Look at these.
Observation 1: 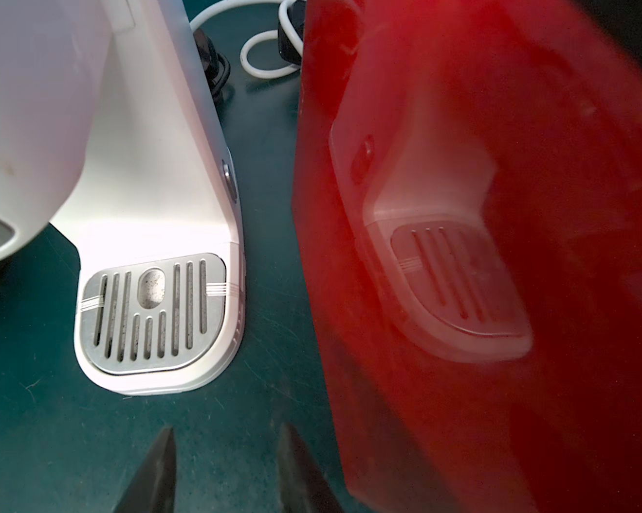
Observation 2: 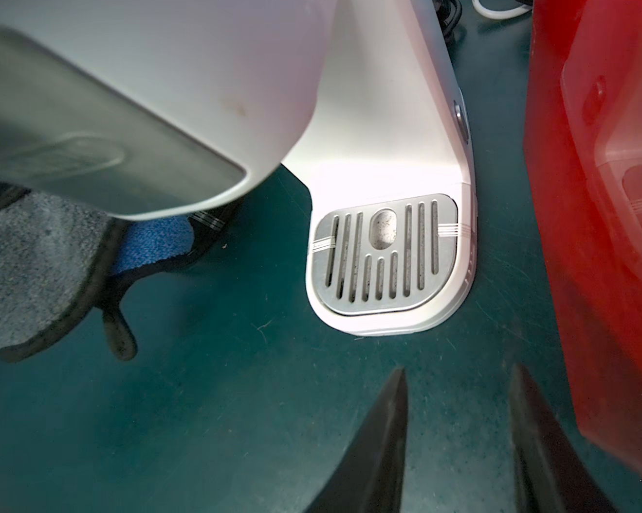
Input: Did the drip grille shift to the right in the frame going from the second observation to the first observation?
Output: no
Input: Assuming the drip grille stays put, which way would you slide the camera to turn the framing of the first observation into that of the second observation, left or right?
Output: left
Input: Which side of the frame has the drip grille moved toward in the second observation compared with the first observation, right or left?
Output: right
